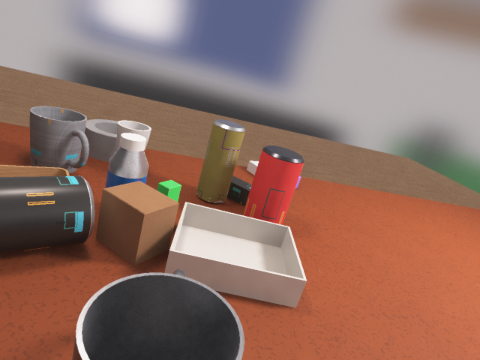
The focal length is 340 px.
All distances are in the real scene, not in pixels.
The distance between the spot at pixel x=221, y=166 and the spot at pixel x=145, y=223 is 8 in.
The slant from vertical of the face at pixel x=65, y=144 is 4 degrees.
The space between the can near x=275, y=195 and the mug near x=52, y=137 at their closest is 10 in.
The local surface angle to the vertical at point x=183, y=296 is 0 degrees.
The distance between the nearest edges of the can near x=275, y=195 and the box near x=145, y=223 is 6 in.
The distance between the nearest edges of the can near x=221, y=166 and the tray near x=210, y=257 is 4 in.
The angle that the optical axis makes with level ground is 19 degrees.
